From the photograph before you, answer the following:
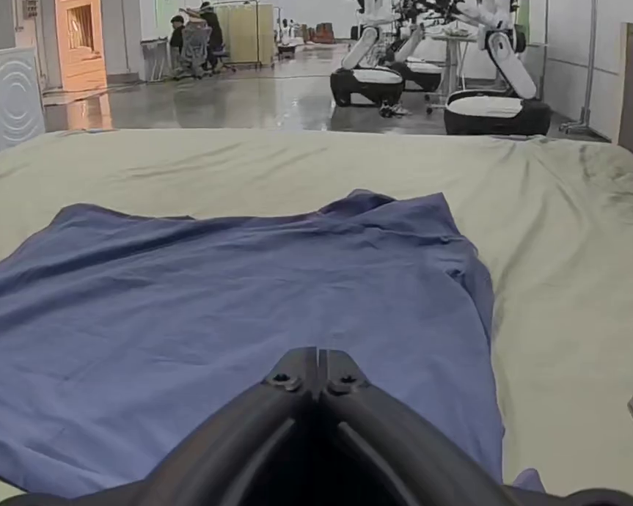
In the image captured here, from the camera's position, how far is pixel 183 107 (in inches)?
179.03

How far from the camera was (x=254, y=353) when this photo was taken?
1.248ft

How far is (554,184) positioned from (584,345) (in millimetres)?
496

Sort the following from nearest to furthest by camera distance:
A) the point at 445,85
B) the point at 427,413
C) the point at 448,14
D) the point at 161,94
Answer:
1. the point at 427,413
2. the point at 448,14
3. the point at 445,85
4. the point at 161,94

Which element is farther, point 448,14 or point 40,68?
point 40,68

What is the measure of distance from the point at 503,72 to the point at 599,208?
217.2 cm

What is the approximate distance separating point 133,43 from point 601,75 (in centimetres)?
716.1

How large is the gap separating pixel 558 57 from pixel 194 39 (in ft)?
19.212

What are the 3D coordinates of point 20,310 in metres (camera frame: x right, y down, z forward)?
(-0.328, 0.078, 0.392)

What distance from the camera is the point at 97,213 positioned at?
61.7 cm

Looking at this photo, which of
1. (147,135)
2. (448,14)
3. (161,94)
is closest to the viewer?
(147,135)

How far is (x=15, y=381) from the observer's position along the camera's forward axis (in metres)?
0.307

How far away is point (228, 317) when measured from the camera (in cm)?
42.5

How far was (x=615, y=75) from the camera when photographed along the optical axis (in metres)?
2.375

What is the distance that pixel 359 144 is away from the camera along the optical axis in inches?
40.57

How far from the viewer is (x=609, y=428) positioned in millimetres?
275

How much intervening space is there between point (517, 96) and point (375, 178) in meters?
2.233

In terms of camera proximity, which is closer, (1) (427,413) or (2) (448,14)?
(1) (427,413)

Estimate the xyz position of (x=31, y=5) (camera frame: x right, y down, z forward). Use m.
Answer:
(-5.451, -4.399, 5.644)

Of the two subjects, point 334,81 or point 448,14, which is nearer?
point 448,14

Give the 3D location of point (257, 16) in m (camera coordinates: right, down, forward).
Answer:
(-1.170, -4.551, 7.136)

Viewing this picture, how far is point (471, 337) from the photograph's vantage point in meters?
0.376

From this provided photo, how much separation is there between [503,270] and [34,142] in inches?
54.60
